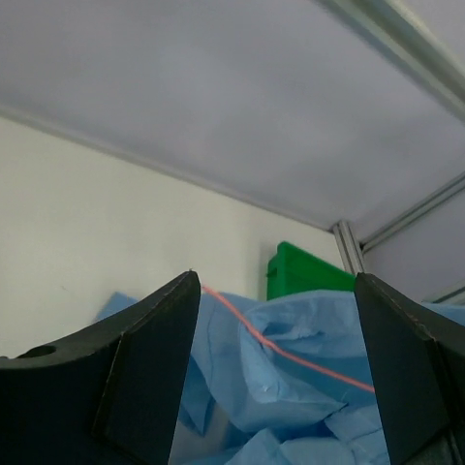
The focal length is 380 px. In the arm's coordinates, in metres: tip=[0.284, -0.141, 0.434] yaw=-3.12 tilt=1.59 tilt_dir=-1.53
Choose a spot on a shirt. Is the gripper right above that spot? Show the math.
Shirt: at (301, 387)
Spot straight below the gripper: (30, 461)
Offset right in the image ≈ 0.135 m
Offset up in the image ≈ 0.030 m
Image right, in the arm's axes = (cos(yaw), sin(yaw)) = (cos(-3.12), sin(-3.12)) = (-1.000, -0.022)
Image up, in the arm's axes = (-sin(yaw), cos(yaw)) = (0.022, -1.000)
Move = offset right × image right + offset up × image up = 0.135 × (-1.000, -0.022) + 0.030 × (0.022, -1.000) = (-0.134, -0.033) m
New position = tip + move = (0.284, -0.141) + (-0.134, -0.033) = (0.150, -0.174) m
Length of the move = √((-0.134)² + (-0.033)²) = 0.138 m
Lined up (within 0.02 m)? 0.138 ≥ 0.02, so no
